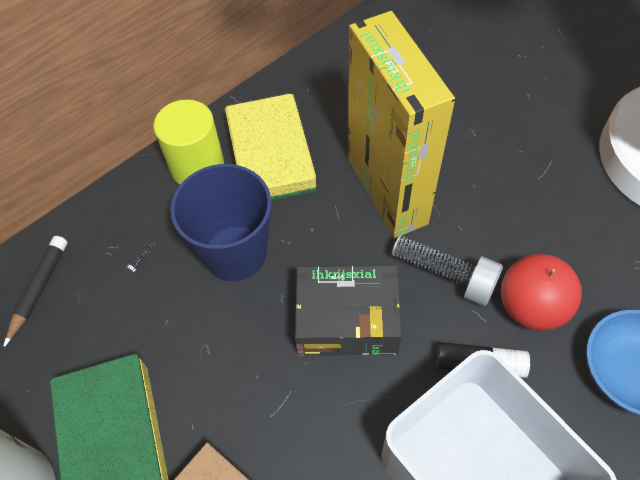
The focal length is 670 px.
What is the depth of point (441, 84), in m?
0.466
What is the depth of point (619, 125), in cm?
61.3
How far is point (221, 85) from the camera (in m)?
1.067
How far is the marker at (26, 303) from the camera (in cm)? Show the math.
Physical size ≈ 10.4 cm
Edge pixels: (4, 345), (61, 237)
Apparent size = √((61 − 4)² + (345 − 237)²) = 122 px
Depth = focal length × physical size / apparent size = 670 × 10.4 / 122 = 57.1 cm
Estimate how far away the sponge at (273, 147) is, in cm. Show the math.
Physical size ≈ 6.6 cm
Edge pixels: (235, 156), (305, 141)
Apparent size = √((305 − 235)² + (156 − 141)²) = 72 px
Depth = focal length × physical size / apparent size = 670 × 6.6 / 72 = 61.4 cm
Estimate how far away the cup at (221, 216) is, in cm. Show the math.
Physical size ≈ 9.7 cm
Edge pixels: (221, 164), (221, 278)
Apparent size = 278 − 164 = 114 px
Depth = focal length × physical size / apparent size = 670 × 9.7 / 114 = 57.0 cm
